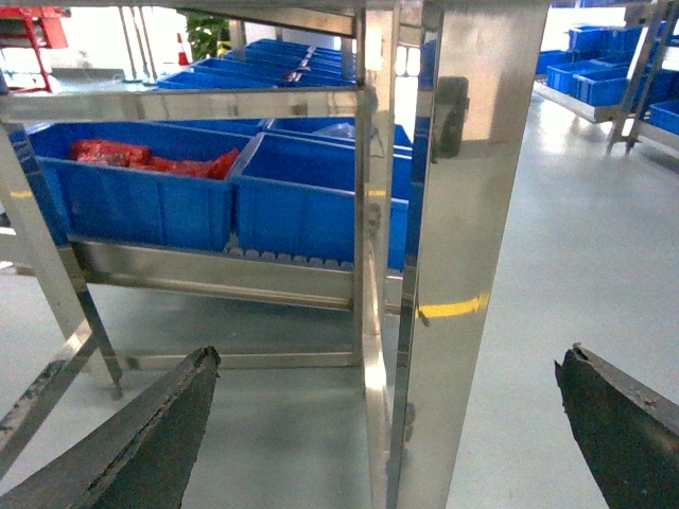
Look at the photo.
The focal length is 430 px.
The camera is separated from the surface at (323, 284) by 92.4 cm.
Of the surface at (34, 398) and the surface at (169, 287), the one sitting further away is the surface at (169, 287).
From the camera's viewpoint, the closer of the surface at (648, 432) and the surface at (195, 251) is the surface at (648, 432).
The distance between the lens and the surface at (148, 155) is 111.0 cm.
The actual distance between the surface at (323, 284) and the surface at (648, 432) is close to 85.7 cm.
